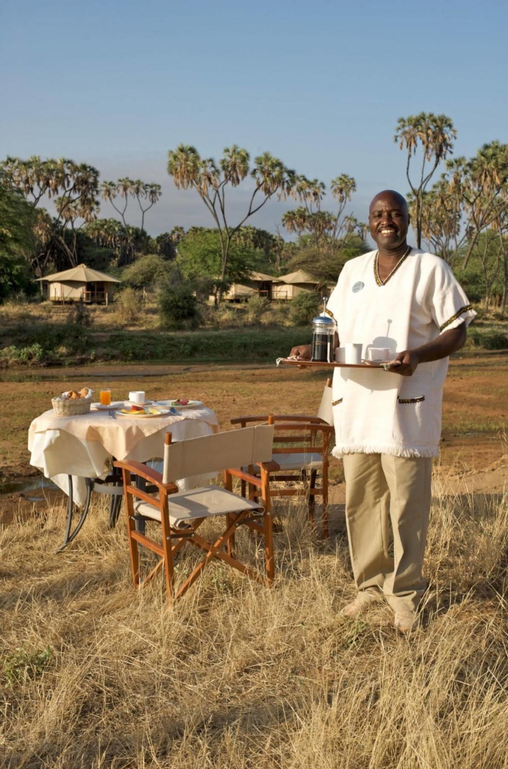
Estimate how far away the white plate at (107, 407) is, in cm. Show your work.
Opposite edges: (90, 407), (123, 405)
True span ≈ 22.7 cm
Apparent span = √((123 - 90)² + (407 - 405)²) = 33 px
Focal length ≈ 800 px
Distance = focal length · true span / apparent span = 800 · 22.7 / 33 = 550.3 cm
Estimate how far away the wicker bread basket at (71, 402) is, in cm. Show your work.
Opposite edges: (52, 407), (91, 399)
True span ≈ 25.4 cm
Apparent span = √((91 - 52)² + (407 - 399)²) = 40 px
Distance = focal length · true span / apparent span = 800 · 25.4 / 40 = 508.0 cm
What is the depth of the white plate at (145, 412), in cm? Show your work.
Opposite edges: (115, 412), (169, 412)
True span ≈ 33.9 cm
Apparent span = 169 - 115 = 54 px
Distance = focal length · true span / apparent span = 800 · 33.9 / 54 = 502.2 cm
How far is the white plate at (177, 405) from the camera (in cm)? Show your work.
Opposite edges: (152, 404), (203, 404)
True span ≈ 34.4 cm
Apparent span = 203 - 152 = 51 px
Distance = focal length · true span / apparent span = 800 · 34.4 / 51 = 539.6 cm
